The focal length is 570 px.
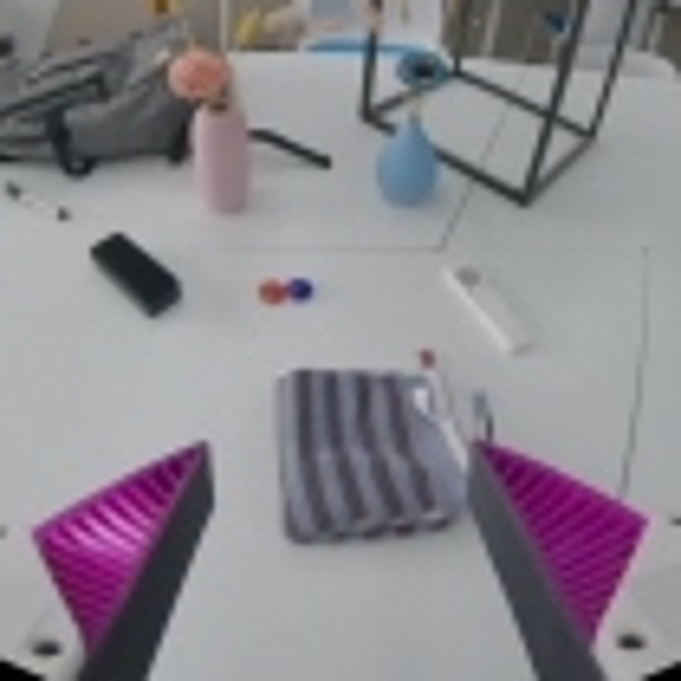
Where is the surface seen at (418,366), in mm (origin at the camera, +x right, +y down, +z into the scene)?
(85, 30, 622)

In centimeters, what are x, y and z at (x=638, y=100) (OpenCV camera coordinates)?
(73.4, -55.4, 115.5)

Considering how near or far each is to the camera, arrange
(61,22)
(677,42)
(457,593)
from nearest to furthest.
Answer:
(457,593) → (61,22) → (677,42)

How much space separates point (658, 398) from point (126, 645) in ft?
2.168

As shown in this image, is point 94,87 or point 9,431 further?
point 94,87

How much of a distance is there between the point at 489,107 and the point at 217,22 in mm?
2103

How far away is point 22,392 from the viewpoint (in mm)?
554

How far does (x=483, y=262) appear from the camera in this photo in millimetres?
740

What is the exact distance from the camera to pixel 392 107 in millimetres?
979

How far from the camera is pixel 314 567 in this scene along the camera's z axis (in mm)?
474

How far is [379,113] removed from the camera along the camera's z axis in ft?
3.151

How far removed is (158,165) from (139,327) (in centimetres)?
33.8

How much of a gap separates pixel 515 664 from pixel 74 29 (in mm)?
3295

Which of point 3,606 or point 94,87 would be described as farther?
point 94,87

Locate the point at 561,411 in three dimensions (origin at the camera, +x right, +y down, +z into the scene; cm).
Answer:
(24.0, 8.5, 59.1)

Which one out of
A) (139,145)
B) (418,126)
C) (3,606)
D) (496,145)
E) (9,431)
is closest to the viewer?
(3,606)

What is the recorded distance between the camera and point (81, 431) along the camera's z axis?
536 millimetres

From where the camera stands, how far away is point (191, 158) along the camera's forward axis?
853 millimetres

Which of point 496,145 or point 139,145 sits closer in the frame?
point 139,145

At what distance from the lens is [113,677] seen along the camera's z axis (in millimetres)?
80

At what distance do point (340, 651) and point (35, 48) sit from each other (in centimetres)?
183.5

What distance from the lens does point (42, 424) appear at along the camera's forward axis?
1.753ft

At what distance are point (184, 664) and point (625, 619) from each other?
434mm
